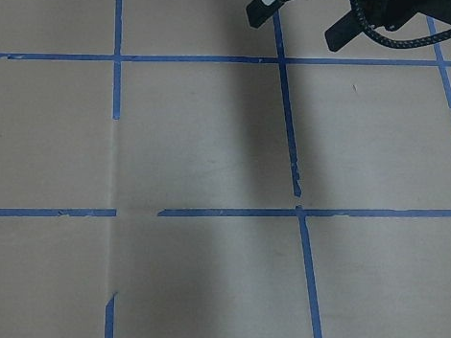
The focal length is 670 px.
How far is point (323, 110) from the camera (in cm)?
94.1
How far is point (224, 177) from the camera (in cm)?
88.0
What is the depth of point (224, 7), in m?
1.028
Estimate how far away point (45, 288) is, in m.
0.800
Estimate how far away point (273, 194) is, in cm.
87.2
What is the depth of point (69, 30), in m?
0.992
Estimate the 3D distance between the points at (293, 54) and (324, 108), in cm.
9.9
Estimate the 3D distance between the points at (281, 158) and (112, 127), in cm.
23.2
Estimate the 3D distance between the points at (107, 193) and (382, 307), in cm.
36.5
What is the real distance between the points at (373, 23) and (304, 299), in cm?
38.6
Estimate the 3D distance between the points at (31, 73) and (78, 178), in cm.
17.9
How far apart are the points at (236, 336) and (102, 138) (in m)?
0.308
